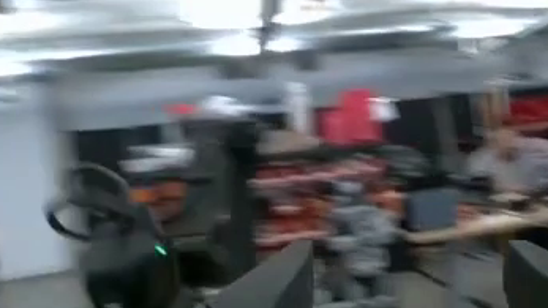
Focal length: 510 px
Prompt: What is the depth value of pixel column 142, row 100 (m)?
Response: 4.86 meters.

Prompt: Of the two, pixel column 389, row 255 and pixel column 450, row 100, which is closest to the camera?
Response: Pixel column 389, row 255.

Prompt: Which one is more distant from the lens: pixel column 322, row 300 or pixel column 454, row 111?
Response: Pixel column 454, row 111.

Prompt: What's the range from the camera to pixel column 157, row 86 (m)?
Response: 4.87 meters.

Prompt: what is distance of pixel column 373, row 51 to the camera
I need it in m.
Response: 4.84 meters.

